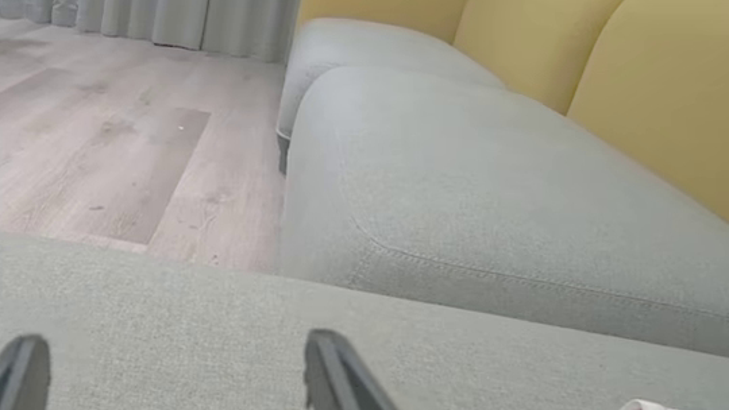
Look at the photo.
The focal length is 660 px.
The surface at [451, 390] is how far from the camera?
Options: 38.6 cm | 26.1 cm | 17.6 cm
38.6 cm

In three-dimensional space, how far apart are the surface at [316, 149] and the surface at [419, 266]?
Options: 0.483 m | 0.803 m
0.483 m

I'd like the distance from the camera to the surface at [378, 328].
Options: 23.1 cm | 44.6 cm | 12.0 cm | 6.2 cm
44.6 cm

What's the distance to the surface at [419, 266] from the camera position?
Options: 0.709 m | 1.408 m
0.709 m

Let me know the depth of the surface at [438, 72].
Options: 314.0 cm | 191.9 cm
191.9 cm

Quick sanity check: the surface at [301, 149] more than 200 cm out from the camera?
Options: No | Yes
No

